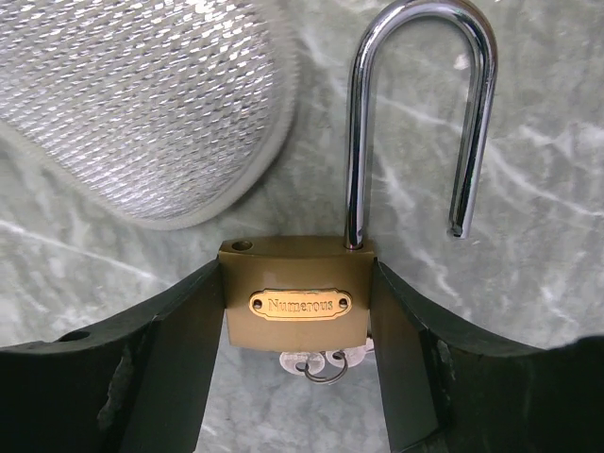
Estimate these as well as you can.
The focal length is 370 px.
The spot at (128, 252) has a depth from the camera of 153 mm.
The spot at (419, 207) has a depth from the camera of 139 mm.
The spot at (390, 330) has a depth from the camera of 103 mm.
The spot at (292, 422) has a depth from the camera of 192 mm.
